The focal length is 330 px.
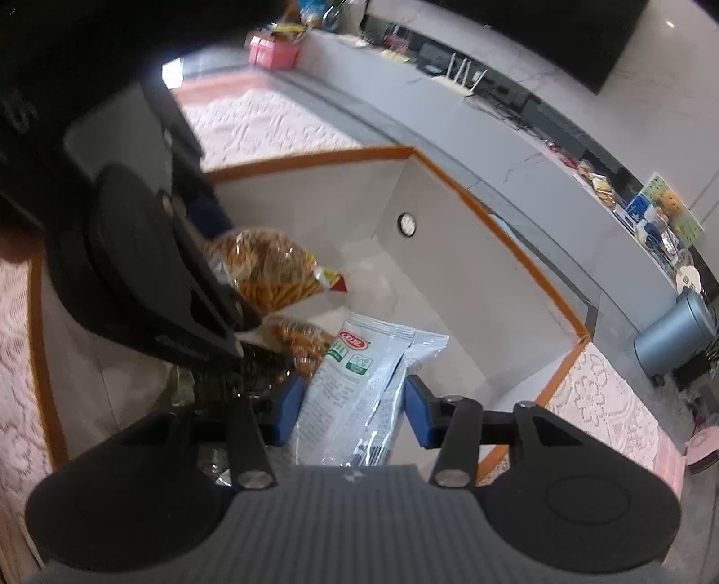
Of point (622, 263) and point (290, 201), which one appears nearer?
point (290, 201)

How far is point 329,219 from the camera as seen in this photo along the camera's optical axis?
0.934ft

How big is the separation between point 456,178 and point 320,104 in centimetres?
77.7

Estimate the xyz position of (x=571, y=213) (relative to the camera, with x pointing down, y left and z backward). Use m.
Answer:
(-0.396, -0.964, -1.238)

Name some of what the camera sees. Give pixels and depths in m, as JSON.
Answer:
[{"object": "white-green plastic pouch", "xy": [360, 382], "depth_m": 0.147}]

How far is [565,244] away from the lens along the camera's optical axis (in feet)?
4.37

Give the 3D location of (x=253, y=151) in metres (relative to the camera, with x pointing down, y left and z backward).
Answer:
(-0.198, 0.133, -0.398)

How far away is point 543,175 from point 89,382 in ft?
5.26

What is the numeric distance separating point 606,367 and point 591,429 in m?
0.12

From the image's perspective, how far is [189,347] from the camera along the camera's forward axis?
0.09 metres

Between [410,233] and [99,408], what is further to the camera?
[410,233]

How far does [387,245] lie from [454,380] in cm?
14.9

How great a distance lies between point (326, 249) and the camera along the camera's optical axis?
0.32m

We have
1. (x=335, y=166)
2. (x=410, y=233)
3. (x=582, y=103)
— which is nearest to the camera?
(x=335, y=166)

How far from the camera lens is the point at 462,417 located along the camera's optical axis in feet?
0.29

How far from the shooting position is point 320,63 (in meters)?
1.64

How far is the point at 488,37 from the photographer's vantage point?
3.939ft

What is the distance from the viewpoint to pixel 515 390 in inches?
9.76
